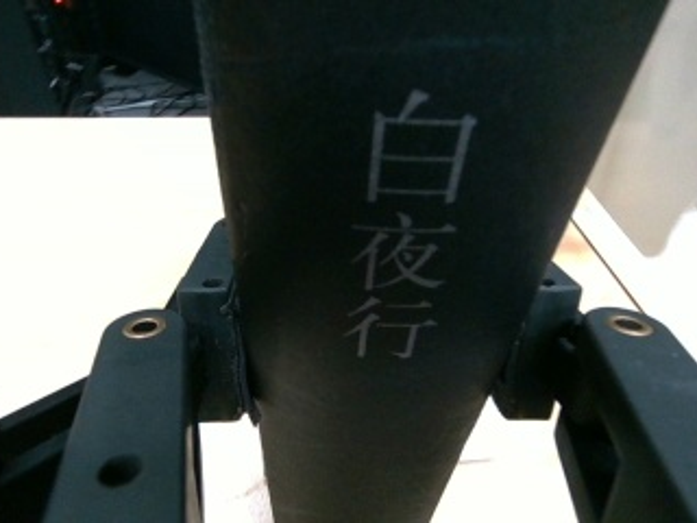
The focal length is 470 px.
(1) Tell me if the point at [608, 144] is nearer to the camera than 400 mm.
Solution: yes
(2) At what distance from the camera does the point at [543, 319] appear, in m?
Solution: Maybe 0.081 m.
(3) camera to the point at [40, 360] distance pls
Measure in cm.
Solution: About 16.6 cm from the camera.
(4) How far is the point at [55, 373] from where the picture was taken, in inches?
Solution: Close to 6.4 in.
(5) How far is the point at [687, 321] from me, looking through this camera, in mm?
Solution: 216 mm, roughly.
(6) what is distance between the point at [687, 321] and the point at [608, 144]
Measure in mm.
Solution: Approximately 91 mm.
